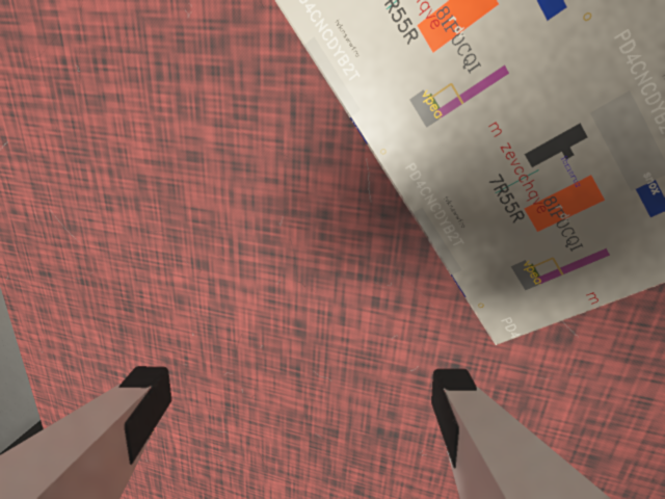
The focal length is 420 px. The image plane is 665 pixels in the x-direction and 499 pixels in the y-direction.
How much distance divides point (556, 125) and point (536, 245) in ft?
0.119

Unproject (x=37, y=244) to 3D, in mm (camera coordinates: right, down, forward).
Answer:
(-156, -2, 222)

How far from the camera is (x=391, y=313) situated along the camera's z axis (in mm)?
179

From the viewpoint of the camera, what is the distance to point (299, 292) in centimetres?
18.7

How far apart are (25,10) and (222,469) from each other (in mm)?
251

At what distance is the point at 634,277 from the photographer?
126 millimetres

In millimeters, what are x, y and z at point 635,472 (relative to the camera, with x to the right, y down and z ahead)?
(127, 93, 175)

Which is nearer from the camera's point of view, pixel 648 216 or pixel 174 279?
pixel 648 216

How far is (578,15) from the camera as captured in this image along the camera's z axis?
0.348 feet

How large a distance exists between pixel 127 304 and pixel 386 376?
0.456ft

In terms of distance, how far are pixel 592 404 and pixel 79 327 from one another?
0.851 ft

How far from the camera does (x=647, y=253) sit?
122 millimetres

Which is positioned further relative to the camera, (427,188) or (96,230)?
(96,230)

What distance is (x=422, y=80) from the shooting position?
121 millimetres

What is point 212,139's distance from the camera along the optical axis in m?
0.171

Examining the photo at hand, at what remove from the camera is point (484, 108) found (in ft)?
0.393

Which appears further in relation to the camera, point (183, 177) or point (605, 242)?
point (183, 177)
